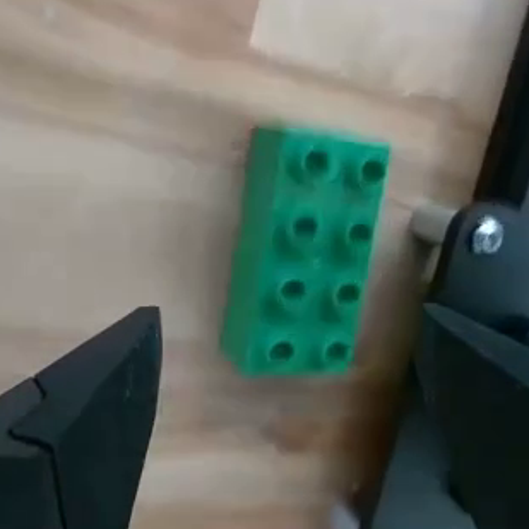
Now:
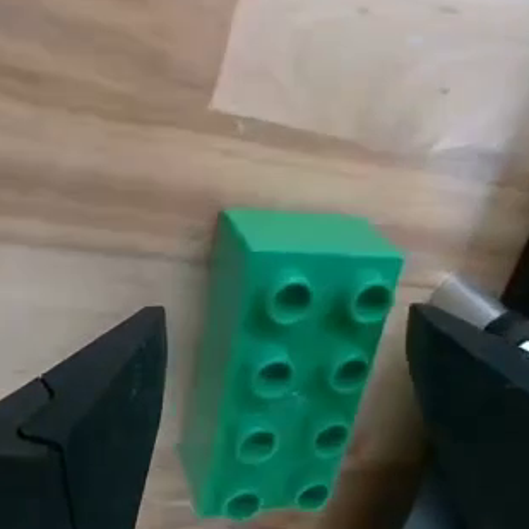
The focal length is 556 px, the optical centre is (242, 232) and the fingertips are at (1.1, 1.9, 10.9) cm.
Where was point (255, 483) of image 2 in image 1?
[291, 332]
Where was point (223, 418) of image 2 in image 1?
[269, 269]
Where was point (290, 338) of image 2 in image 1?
[315, 196]
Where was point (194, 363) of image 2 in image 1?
[235, 243]
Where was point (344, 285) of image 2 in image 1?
[352, 158]
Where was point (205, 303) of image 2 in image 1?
[242, 199]
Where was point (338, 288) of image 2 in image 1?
[347, 160]
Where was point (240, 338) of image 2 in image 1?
[282, 196]
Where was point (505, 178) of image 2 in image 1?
[457, 124]
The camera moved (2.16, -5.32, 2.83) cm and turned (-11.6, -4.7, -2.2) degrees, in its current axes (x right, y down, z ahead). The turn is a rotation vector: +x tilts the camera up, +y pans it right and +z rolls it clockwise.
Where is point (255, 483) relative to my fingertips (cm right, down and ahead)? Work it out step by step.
Same point in image 1: (291, 332)
Lens distortion: small
With the camera's turn undone = (291, 332) rotated by (11.6, 4.7, 2.2) degrees = (335, 221)
Disparity in y = 221 - 483 = -262 px
Pixels from centre = 221 - 232 = -11 px
Depth = (focal length · move down - pixels from centre · move ahead) / disparity = (556 · (-5.32) - (-11) · 2.83) / (-262) = (-2957.92 - (-31.13)) / (-262) = -2926.79 / (-262) = 11.2 cm
Right of the camera = (x - centre x) · depth / focal length = (255 - 242) · 11.2 / 556 = 0.3 cm
Down from the camera = (y - centre y) · depth / focal length = (483 - 232) · 11.2 / 556 = 5.1 cm
Offset = (right, down, depth) - fingertips = (0.3, 5.1, 11.2) - (1.1, 1.9, 10.9) = (-0.8, 3.2, 0.3) cm
Is that point where the fingertips would close? no
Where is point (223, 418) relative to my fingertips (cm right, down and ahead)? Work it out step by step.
Same point in image 1: (269, 269)
Lens distortion: small
With the camera's turn undone = (269, 269) rotated by (11.6, 4.7, 2.2) degrees = (316, 158)
Disparity in y = 158 - 418 = -260 px
Pixels from centre = 158 - 232 = -74 px
Depth = (focal length · move down - pixels from centre · move ahead) / disparity = (556 · (-5.32) - (-74) · 2.83) / (-260) = (-2957.92 - (-209.42)) / (-260) = -2748.5 / (-260) = 10.6 cm
Right of the camera = (x - centre x) · depth / focal length = (223 - 242) · 10.6 / 556 = -0.4 cm
Down from the camera = (y - centre y) · depth / focal length = (418 - 232) · 10.6 / 556 = 3.5 cm
Offset = (right, down, depth) - fingertips = (-0.4, 3.5, 10.6) - (1.1, 1.9, 10.9) = (-1.5, 1.6, -0.3) cm
Is that point where the fingertips would close? maybe
